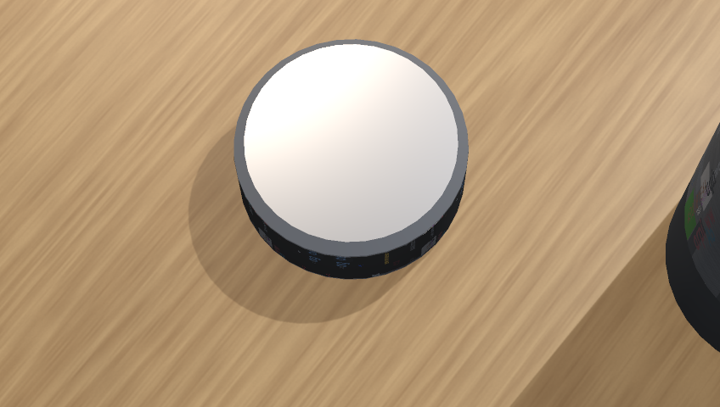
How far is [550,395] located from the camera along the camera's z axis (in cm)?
59.0

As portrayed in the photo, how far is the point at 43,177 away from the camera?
0.621 meters

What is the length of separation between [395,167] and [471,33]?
8.4cm

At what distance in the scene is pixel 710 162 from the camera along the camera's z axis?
53.0cm

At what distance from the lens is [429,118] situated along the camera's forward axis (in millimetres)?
590

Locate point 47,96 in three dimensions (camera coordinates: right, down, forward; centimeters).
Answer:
(-12.1, -4.2, 63.2)

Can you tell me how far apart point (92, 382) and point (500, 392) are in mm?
148

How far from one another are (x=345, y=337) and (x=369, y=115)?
82mm

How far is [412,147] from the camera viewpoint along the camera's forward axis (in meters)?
0.586

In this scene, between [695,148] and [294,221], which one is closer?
[294,221]

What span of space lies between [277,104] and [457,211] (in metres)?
0.079

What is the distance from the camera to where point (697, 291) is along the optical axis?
57.4 cm

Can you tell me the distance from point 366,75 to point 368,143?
0.027 meters

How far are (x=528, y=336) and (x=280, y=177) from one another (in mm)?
108

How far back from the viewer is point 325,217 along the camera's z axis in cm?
57.7

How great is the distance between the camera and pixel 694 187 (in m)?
0.555

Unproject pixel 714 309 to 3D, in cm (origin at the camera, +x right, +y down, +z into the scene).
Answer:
(12.3, 3.7, 56.9)

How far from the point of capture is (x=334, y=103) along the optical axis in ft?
1.944

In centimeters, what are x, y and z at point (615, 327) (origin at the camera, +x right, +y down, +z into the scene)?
(9.3, 4.6, 59.9)
